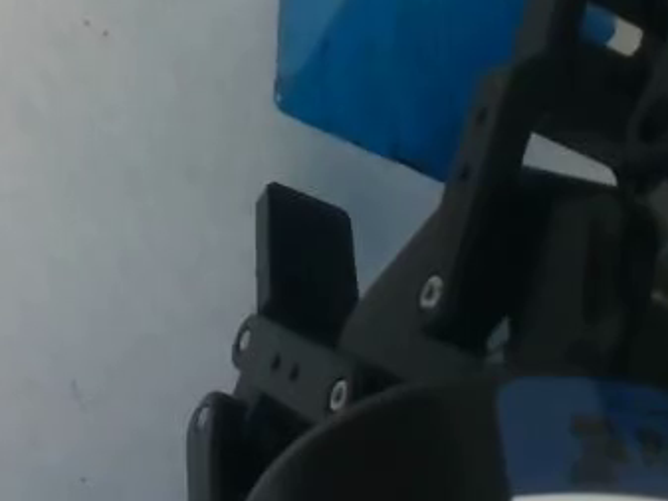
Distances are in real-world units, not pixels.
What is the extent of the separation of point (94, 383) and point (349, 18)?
0.194m

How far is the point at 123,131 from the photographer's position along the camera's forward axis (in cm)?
31.0

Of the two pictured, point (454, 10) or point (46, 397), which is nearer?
point (454, 10)

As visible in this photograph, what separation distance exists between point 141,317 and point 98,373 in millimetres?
30

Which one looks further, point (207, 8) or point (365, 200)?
point (365, 200)

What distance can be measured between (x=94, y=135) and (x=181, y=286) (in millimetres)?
60

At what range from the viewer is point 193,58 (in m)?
0.294

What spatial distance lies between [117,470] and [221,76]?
174 mm

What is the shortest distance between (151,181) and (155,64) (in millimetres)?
39

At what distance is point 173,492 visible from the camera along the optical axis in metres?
0.425

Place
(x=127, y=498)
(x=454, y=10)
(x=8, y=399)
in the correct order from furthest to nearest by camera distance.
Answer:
(x=127, y=498)
(x=8, y=399)
(x=454, y=10)

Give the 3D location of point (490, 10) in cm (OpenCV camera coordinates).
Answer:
(2.9, -4.5, 22.5)

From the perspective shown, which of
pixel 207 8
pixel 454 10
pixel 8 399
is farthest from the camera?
pixel 8 399

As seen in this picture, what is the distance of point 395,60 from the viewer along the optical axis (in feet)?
0.766

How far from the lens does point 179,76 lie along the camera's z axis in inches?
11.71

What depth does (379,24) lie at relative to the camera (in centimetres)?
22.8

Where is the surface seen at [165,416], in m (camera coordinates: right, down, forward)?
(-0.055, 0.055, 0.394)

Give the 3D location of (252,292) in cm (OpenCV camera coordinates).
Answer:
(-2.4, 1.2, 35.3)

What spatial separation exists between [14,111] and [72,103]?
1.5 centimetres

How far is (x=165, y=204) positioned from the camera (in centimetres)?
32.8

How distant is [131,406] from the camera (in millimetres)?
391

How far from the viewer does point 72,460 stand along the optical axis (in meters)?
0.412

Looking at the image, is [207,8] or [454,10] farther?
[207,8]
